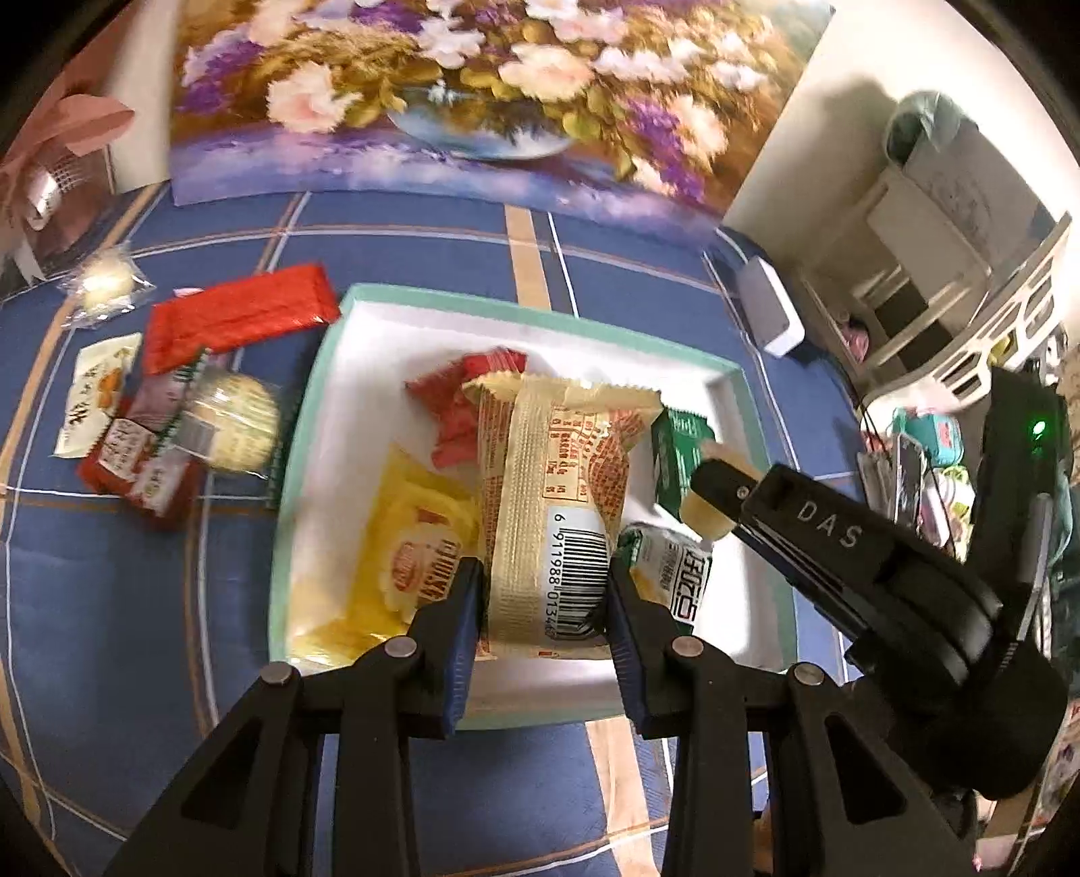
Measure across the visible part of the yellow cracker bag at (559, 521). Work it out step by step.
Real span ≈ 7.6 cm
Edge pixels: (557, 657), (563, 380)
Span in pixels = sqrt((563 - 557)^2 + (657 - 380)^2) = 277 px
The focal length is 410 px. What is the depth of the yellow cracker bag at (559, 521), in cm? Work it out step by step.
Depth = focal length * real span / span in pixels = 410 * 7.6 / 277 = 11.2 cm
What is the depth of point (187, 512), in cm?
16.2
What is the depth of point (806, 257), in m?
0.520
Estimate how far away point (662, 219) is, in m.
0.374
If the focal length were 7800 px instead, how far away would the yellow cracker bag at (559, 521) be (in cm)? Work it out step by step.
Depth = focal length * real span / span in pixels = 7800 * 7.6 / 277 = 214.0 cm
